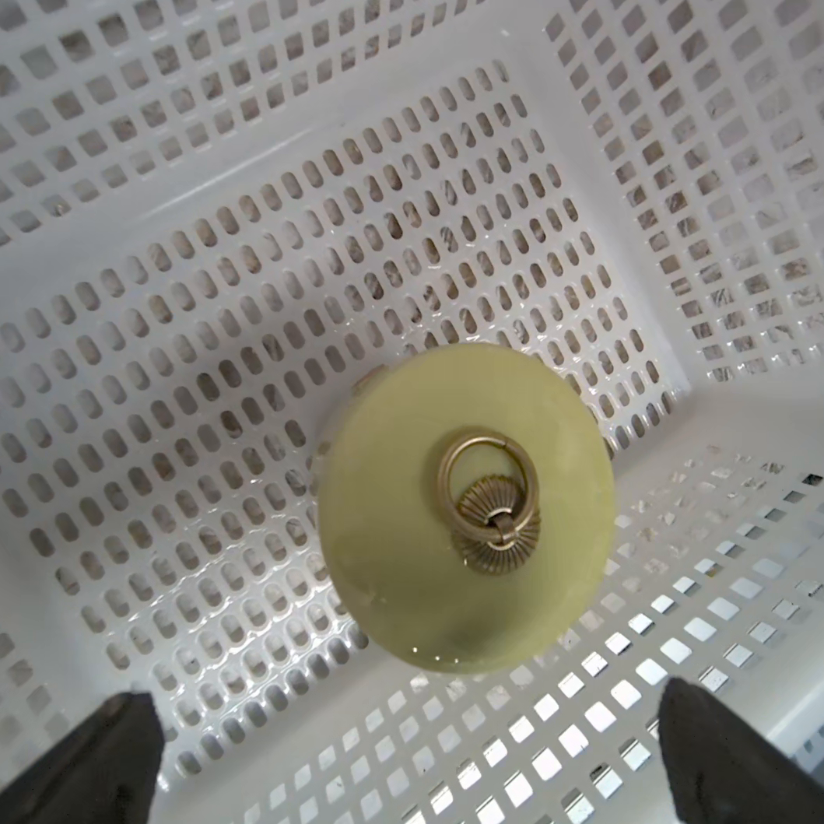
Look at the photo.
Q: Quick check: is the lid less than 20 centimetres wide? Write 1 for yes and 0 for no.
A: 1
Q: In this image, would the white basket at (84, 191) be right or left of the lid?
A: Left
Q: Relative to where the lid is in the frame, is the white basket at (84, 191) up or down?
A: Up
